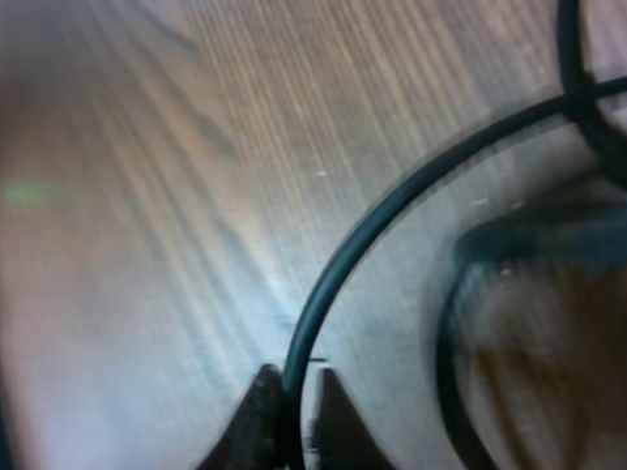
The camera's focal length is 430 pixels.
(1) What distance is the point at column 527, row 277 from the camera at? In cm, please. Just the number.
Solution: 11
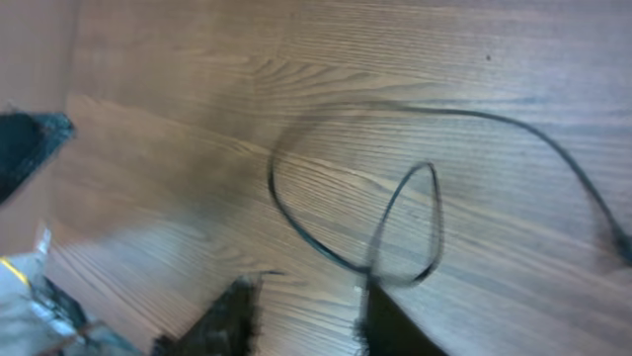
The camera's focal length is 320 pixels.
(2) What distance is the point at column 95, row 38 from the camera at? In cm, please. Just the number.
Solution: 64
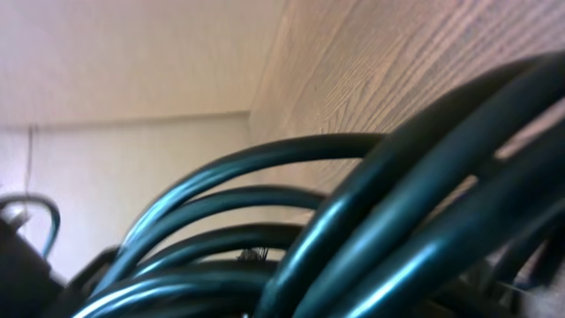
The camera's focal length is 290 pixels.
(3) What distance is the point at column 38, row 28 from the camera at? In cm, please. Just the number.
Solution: 47
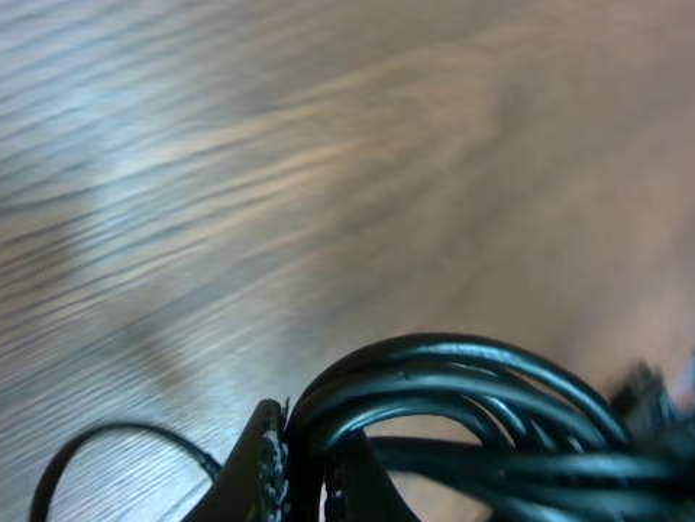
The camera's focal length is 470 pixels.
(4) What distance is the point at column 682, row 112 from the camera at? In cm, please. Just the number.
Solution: 49
